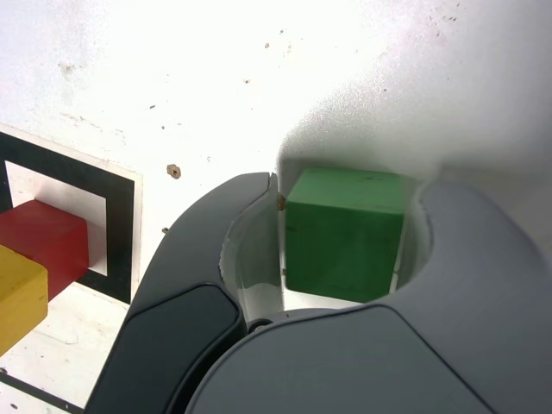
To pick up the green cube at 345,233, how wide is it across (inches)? 1.5
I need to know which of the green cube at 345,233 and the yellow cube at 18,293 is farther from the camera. yellow cube
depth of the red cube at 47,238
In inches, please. 7.3
